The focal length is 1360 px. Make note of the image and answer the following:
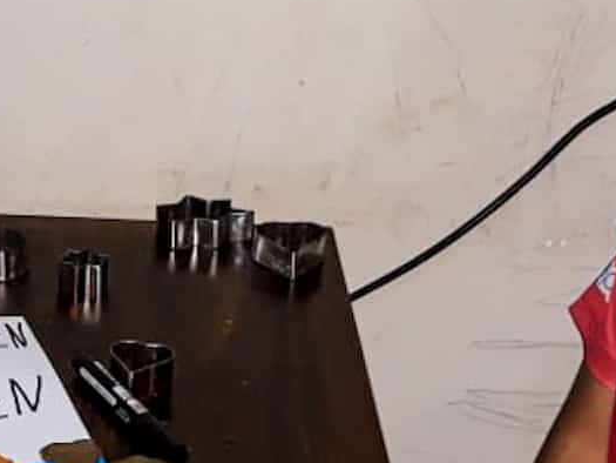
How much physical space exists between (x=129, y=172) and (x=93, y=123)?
0.18ft

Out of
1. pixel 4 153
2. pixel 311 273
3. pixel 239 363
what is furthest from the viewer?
pixel 4 153

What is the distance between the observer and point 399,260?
1259 millimetres

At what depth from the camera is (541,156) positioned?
1234 millimetres

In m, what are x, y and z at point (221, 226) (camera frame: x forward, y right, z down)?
(1.03, -0.07, 0.00)

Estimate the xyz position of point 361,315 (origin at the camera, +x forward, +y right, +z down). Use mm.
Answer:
(1276, 49, 78)

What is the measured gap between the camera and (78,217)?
1.09 m

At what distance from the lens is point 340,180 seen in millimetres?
1224

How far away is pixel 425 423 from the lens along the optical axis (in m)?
1.33

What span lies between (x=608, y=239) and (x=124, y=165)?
44 centimetres

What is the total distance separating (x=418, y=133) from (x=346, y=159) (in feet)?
0.21

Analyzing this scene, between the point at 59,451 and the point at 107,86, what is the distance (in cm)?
54

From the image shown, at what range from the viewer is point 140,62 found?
46.0 inches

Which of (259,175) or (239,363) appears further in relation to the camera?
(259,175)

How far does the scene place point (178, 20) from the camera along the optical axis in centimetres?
116

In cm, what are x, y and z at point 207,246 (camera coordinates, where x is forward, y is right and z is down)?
(102, -8, 1)

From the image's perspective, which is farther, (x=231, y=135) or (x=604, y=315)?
(x=231, y=135)

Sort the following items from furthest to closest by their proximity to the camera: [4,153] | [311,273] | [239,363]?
[4,153] → [311,273] → [239,363]

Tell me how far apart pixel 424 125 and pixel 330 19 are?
126 millimetres

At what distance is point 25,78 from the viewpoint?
3.82 ft

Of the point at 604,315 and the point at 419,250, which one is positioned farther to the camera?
the point at 419,250

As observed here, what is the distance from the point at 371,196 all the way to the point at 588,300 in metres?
0.26

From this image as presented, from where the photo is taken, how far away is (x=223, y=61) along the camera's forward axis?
1174 millimetres
